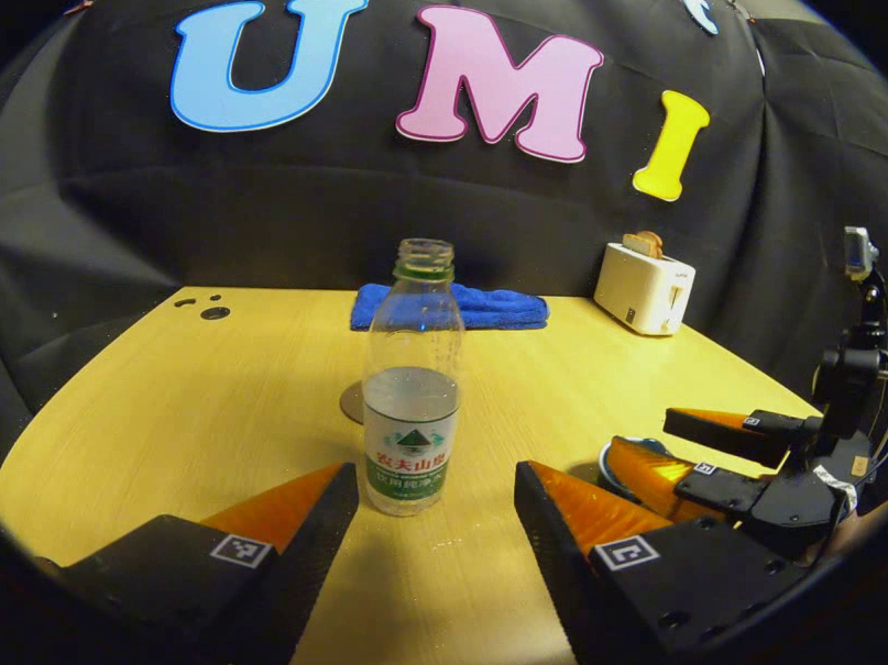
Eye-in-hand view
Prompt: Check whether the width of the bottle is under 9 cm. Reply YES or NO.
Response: YES

